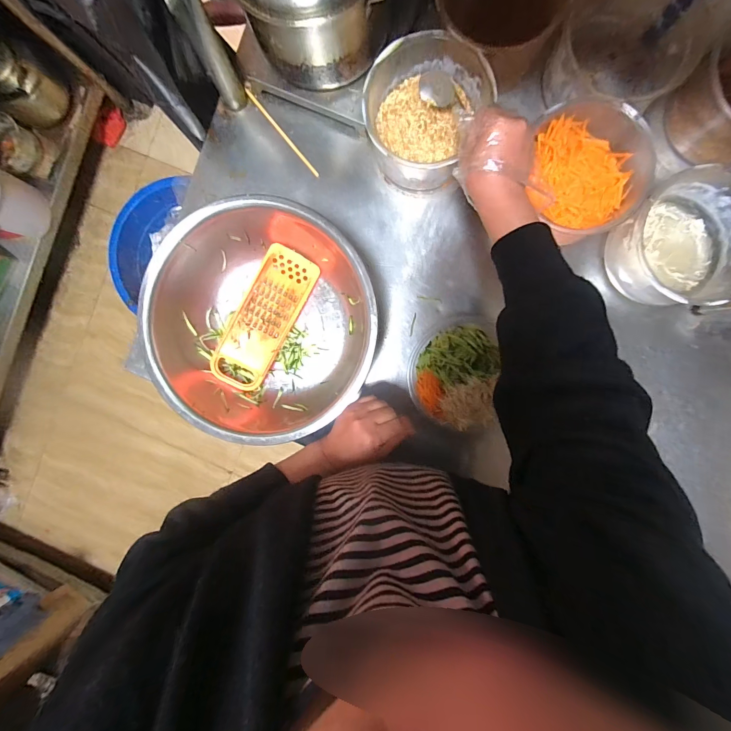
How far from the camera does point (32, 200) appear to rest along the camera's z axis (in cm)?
120.2

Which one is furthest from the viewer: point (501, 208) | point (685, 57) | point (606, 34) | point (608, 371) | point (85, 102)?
point (85, 102)

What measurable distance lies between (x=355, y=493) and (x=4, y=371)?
1.76 m

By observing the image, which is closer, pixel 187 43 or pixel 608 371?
pixel 608 371

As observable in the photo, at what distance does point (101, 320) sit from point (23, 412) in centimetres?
52.4

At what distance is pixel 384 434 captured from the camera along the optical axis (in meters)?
0.42

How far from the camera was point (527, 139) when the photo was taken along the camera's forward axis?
1.190 feet

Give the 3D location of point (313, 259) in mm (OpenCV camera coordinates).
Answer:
(-85, -174, 562)

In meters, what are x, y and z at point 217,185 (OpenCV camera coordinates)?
(-0.253, -0.307, 0.586)

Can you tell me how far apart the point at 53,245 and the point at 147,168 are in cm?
47.1

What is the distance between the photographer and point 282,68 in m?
0.50

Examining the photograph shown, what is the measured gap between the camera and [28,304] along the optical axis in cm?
135.5

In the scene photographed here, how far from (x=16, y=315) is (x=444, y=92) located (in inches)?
66.82

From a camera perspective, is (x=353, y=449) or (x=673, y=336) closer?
(x=353, y=449)

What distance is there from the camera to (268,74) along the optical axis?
1.826 ft

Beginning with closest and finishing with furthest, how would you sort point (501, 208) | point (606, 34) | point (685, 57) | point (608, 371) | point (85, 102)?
1. point (608, 371)
2. point (501, 208)
3. point (685, 57)
4. point (606, 34)
5. point (85, 102)

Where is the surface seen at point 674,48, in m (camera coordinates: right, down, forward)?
(0.435, -0.447, 0.483)

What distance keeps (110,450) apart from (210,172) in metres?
1.62

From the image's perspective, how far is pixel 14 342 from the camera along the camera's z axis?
4.454 feet

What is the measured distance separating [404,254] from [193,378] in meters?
0.41

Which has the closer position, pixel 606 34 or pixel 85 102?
pixel 606 34

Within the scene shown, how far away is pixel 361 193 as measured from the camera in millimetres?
567

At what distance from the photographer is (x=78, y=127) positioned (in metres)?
1.25
